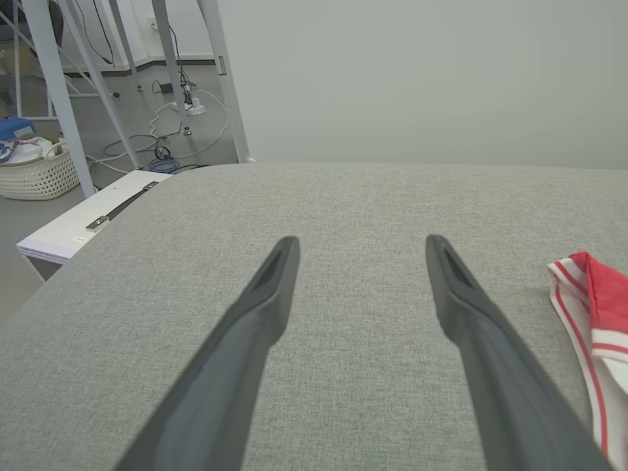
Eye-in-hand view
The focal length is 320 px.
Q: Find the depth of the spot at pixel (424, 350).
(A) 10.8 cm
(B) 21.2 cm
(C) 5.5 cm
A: B
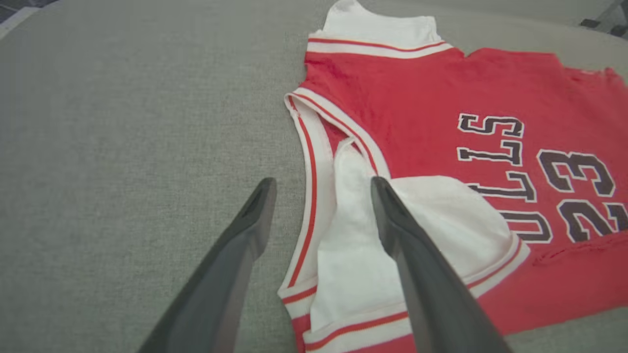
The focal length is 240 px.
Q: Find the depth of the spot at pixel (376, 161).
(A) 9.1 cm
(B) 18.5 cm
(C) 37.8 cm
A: B
